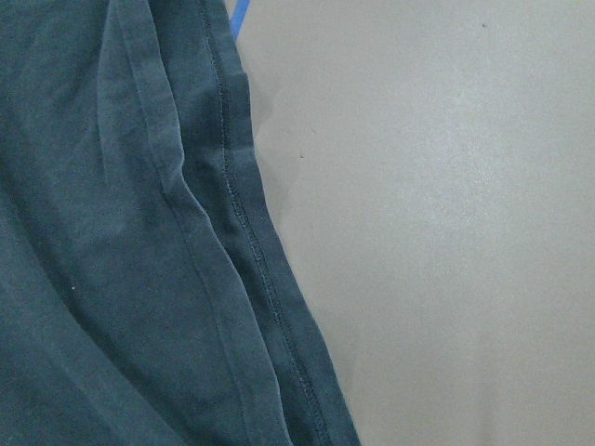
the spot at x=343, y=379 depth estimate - 25 centimeters
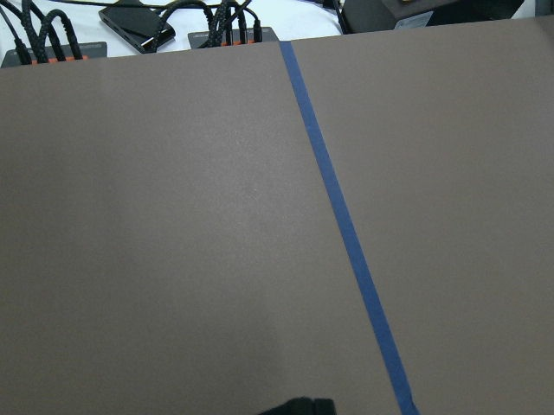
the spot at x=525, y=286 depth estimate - 26 centimeters
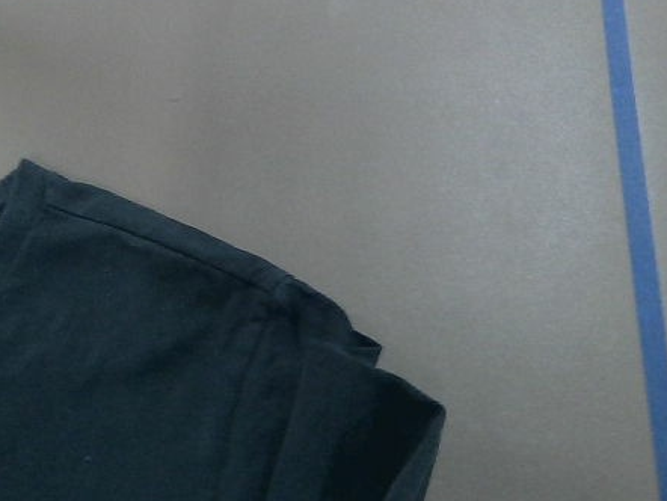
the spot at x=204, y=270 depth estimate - 31 centimeters
